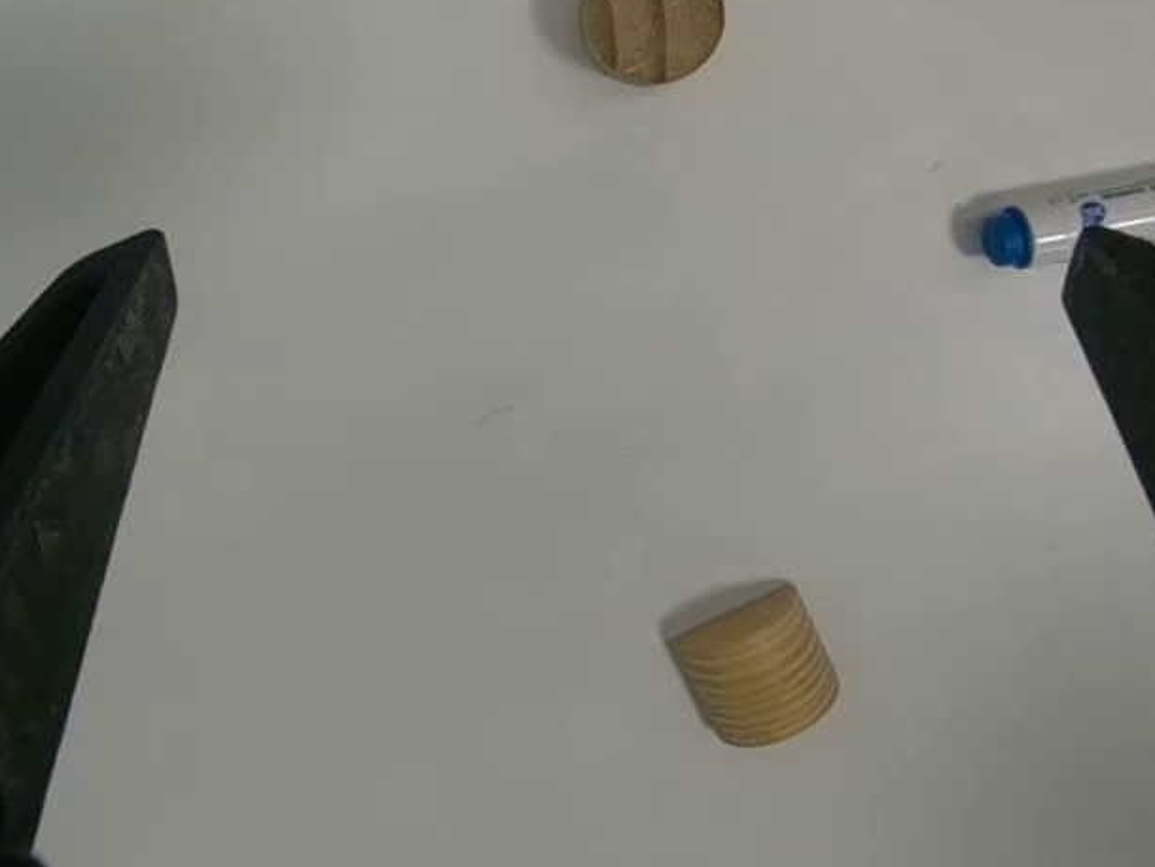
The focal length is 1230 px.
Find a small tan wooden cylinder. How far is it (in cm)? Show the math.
Location: (750, 655)
Opposite edges: (728, 612), (791, 737)
Size in the image = √((791 − 728)² + (737 − 612)²) = 140 px
Actual size ≈ 3.6 cm
Distance from the camera = focal length × actual size / size in the image = 1230 × 3.6 / 140 = 31.6 cm
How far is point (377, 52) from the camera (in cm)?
30.0
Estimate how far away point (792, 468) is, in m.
0.32
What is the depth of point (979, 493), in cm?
32.0
